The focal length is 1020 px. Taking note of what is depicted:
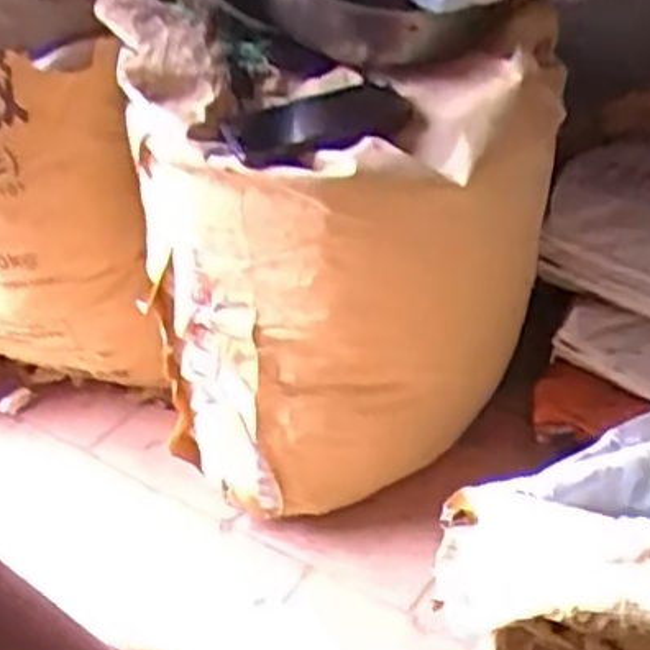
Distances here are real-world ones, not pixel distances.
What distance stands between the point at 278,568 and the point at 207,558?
8.4 centimetres

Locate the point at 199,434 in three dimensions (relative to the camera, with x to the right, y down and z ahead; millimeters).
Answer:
(-133, 116, 1075)

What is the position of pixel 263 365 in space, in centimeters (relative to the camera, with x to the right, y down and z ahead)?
(-5.8, 3.8, 95.5)

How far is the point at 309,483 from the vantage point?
3.388 ft

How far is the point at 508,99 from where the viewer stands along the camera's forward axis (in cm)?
80.3

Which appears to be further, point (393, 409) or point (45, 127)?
point (393, 409)

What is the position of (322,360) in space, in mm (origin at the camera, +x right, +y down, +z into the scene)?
(-2, 33, 939)

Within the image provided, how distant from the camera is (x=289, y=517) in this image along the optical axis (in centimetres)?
107.2

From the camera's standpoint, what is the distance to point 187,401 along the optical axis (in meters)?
1.053

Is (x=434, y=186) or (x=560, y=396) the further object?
(x=560, y=396)

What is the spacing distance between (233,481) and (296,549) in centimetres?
10.0

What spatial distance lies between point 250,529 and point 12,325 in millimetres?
336

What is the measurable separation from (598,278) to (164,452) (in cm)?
50.7

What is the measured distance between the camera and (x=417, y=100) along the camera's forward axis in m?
0.811

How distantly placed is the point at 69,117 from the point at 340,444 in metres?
0.400

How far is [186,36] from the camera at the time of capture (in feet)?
2.693

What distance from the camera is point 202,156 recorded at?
2.648 ft

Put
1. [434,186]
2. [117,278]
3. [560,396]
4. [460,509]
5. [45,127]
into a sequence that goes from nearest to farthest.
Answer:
[460,509]
[434,186]
[45,127]
[117,278]
[560,396]

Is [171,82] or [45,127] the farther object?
[45,127]

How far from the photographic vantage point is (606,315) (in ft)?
3.558

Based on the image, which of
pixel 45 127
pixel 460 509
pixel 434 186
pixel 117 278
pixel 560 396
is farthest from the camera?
pixel 560 396

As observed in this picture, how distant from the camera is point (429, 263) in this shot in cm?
87.3

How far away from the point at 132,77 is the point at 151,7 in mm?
58
